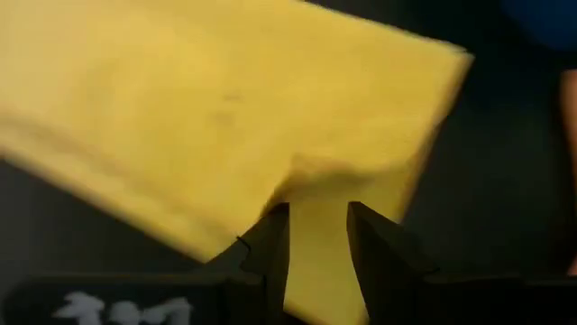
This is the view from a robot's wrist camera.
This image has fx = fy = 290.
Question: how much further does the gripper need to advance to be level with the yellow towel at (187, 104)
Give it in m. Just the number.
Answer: 0.064

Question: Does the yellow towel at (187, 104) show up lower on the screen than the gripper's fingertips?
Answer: no

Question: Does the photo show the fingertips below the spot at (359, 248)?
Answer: no

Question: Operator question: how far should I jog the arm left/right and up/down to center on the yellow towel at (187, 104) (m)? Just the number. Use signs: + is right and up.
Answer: -0.067, 0.030

